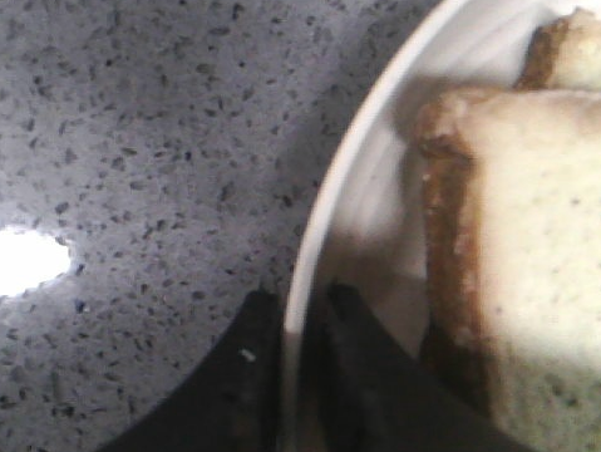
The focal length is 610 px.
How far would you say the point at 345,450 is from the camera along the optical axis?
0.286 feet

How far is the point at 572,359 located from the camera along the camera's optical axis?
102mm

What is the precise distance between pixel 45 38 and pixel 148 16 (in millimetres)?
20

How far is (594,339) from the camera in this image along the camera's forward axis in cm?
10.2

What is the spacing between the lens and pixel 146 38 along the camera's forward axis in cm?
12.2

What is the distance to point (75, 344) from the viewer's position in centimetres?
12.4

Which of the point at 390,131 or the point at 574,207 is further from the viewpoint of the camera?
the point at 390,131

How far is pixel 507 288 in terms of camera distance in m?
0.099

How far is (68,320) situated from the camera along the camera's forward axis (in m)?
0.123

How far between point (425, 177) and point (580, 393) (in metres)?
0.044

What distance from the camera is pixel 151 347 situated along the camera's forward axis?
12.8 cm

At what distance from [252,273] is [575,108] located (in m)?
0.070

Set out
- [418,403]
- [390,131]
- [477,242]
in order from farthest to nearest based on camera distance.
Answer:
[390,131] > [477,242] > [418,403]

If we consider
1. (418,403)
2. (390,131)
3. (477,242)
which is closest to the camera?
(418,403)

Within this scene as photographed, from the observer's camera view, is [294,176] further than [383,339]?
Yes

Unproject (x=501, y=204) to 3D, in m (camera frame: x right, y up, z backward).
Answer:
(0.032, 0.004, -0.098)

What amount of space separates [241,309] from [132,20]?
61 millimetres

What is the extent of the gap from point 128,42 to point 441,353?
85mm

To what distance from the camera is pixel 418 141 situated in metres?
0.109

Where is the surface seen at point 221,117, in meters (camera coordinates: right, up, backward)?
(-0.016, 0.023, -0.127)

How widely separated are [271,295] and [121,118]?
0.046 metres

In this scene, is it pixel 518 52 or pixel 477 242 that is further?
pixel 518 52

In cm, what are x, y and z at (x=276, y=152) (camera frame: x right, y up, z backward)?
(-0.5, 1.6, -13.1)
